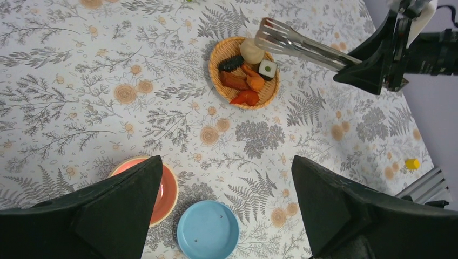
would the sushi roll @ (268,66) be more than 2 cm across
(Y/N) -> Y
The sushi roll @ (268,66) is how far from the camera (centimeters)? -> 54.5 cm
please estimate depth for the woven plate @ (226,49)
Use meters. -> 0.532 m
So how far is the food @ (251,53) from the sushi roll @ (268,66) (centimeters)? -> 5.2 cm
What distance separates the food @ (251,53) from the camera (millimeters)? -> 520 mm
